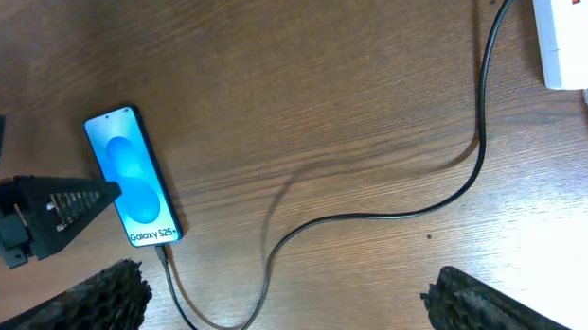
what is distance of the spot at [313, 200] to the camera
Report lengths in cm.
30.5 centimeters
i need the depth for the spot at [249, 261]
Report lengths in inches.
13.4 inches
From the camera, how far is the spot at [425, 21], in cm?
24.7 centimeters
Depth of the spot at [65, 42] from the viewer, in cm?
33.0 centimeters
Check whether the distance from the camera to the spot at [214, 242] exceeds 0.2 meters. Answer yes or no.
yes
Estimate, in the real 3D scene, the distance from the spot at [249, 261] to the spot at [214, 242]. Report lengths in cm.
4.5 centimeters
